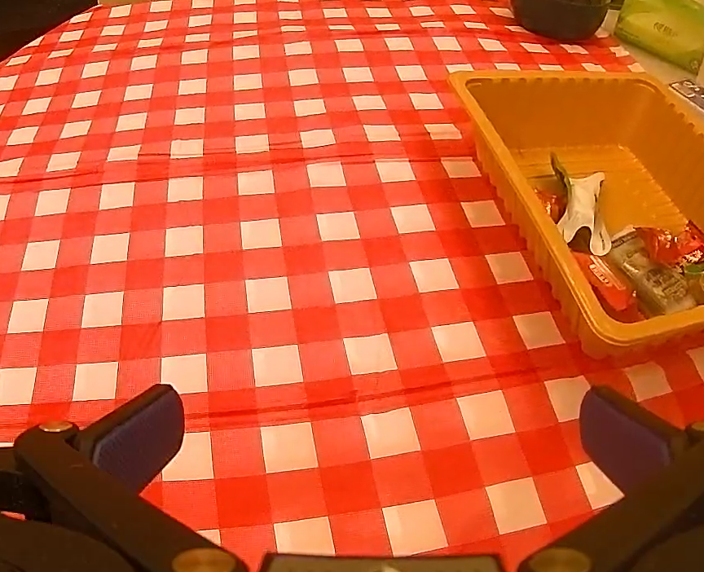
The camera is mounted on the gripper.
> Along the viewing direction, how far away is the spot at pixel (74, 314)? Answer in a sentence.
Along the camera's viewing axis, the spot at pixel (74, 314) is 36.9 cm out.
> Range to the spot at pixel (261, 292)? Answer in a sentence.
The estimated depth of the spot at pixel (261, 292) from the camera is 38.9 cm.
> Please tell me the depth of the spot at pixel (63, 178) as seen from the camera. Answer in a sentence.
From where the picture was taken, the spot at pixel (63, 178) is about 45.4 cm away.
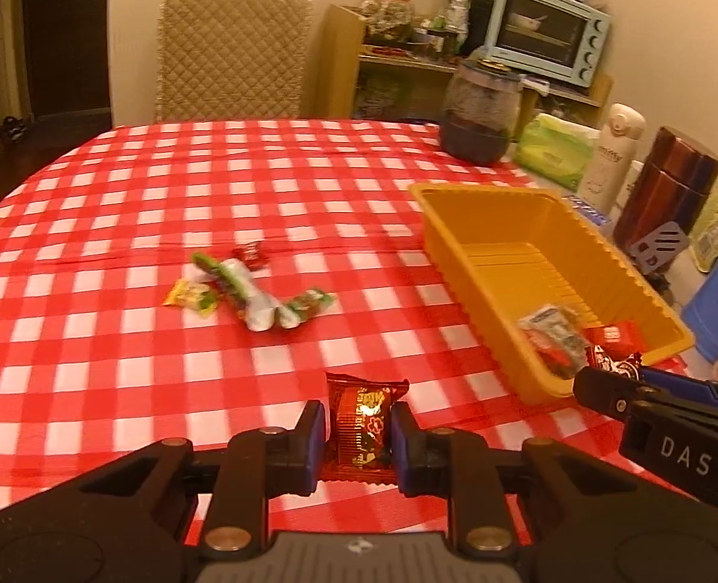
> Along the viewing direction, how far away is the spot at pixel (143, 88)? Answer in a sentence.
Along the camera's viewing axis, the spot at pixel (143, 88) is 126.2 cm out.
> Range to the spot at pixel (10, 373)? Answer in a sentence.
The estimated depth of the spot at pixel (10, 373) from the camera is 27.8 cm.
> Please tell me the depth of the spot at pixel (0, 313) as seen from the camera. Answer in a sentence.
From where the picture was taken, the spot at pixel (0, 313) is about 31.7 cm away.
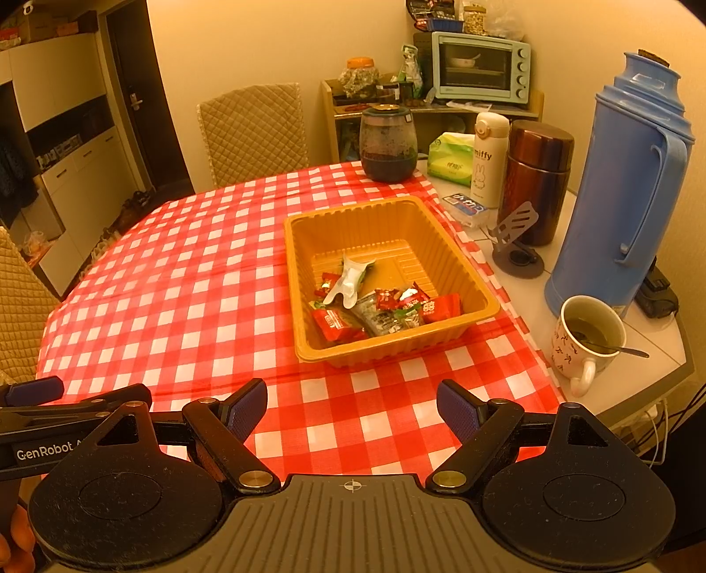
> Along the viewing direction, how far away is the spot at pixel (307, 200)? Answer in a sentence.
Along the camera's viewing axis, the spot at pixel (307, 200) is 65.7 cm out.
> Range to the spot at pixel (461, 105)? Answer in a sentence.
The estimated depth of the spot at pixel (461, 105) from the camera is 108.8 cm.
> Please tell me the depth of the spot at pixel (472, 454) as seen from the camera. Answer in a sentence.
From where the picture was taken, the spot at pixel (472, 454) is about 6.6 cm away.
